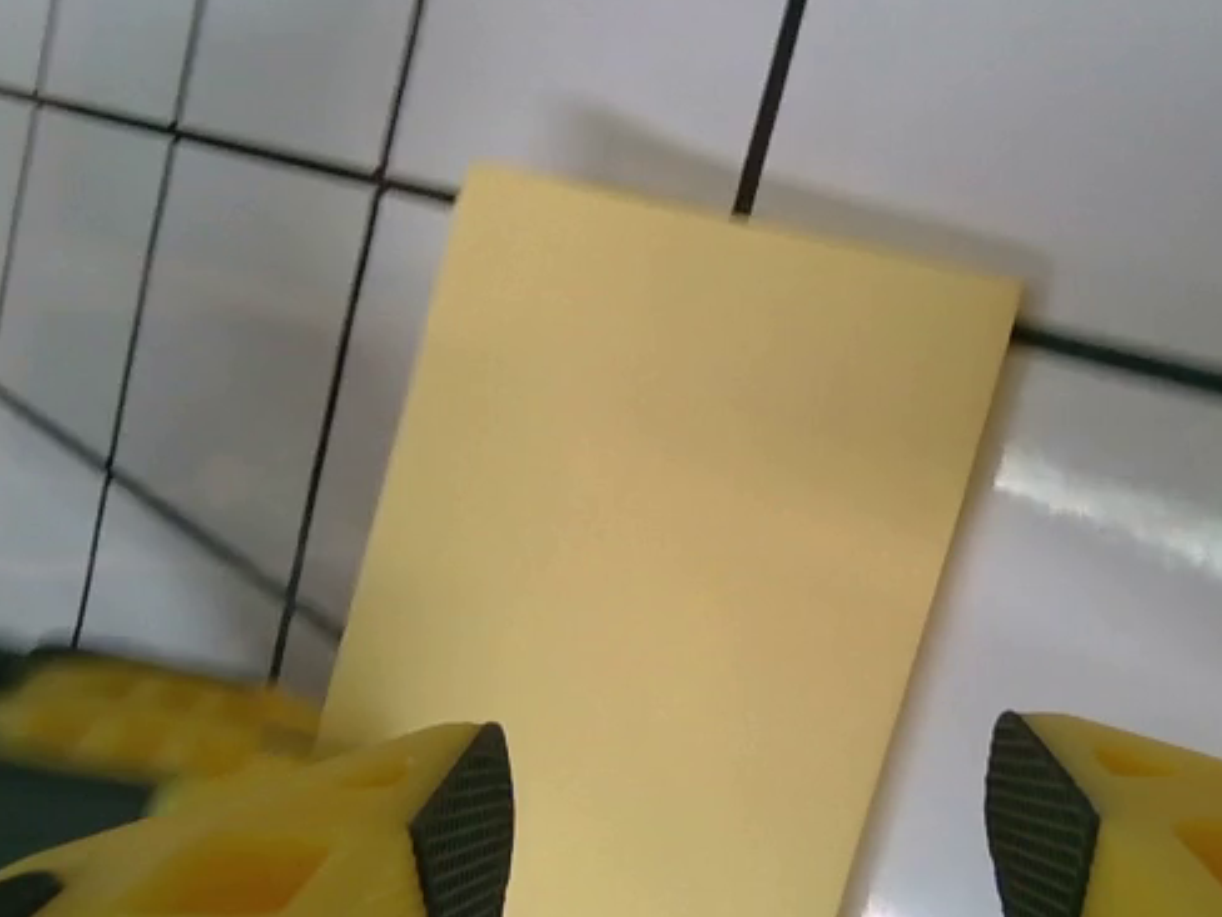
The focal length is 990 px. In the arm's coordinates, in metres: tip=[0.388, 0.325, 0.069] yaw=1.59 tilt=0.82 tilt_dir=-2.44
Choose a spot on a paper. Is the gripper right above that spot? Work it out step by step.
Paper: at (682, 549)
Spot straight below the gripper: (970, 695)
Error right in the picture ~ -0.043 m
Error up in the picture ~ 0.021 m
Picture right, in the arm's axes = (cos(yaw), sin(yaw)) = (cos(1.59), sin(1.59)) = (-0.019, 1.000)
Picture up, in the arm's axes = (-sin(yaw), cos(yaw)) = (-1.000, -0.019)
Move = error right * picture right + error up * picture up = -0.043 * (-0.019, 1.000) + 0.021 * (-1.000, -0.019) = (-0.020, -0.043) m
Goal = tip + move = (0.388, 0.325) + (-0.020, -0.043) = (0.368, 0.282) m
Length of the move = sqrt((-0.020)**2 + (-0.043)**2) = 0.047 m
Lined up (within 0.02 m)? 0.047 >= 0.02, so no
